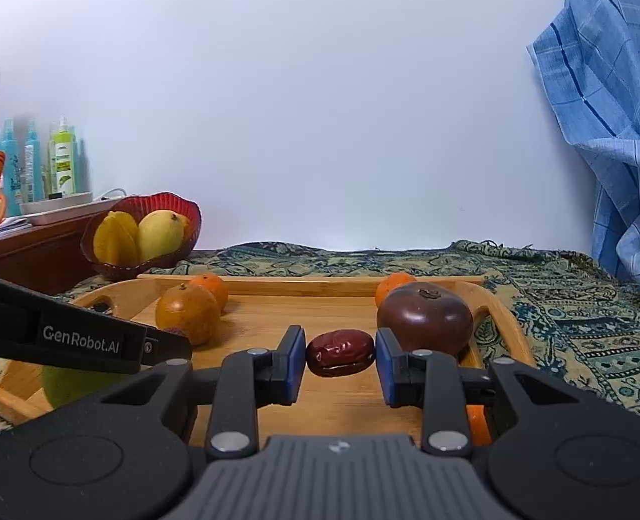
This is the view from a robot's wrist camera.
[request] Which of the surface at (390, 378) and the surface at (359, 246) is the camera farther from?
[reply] The surface at (359, 246).
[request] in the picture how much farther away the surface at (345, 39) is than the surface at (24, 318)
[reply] 54.9 centimetres.
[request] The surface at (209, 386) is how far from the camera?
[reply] 9.2 centimetres.
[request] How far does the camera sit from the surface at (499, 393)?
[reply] 7.6 centimetres.
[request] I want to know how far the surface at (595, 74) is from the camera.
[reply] 49.8 centimetres.
